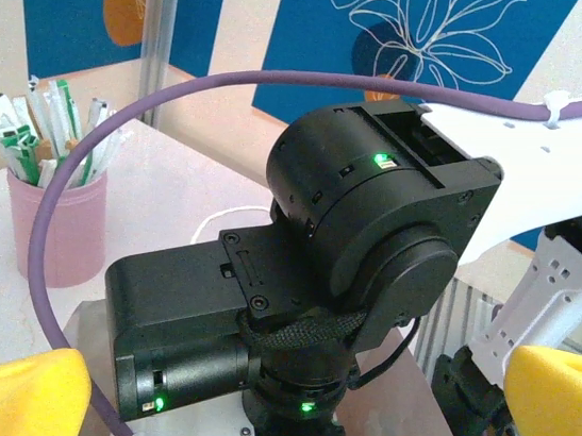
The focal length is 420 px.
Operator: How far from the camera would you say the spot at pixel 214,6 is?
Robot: 779 mm
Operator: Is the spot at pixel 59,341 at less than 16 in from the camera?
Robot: yes
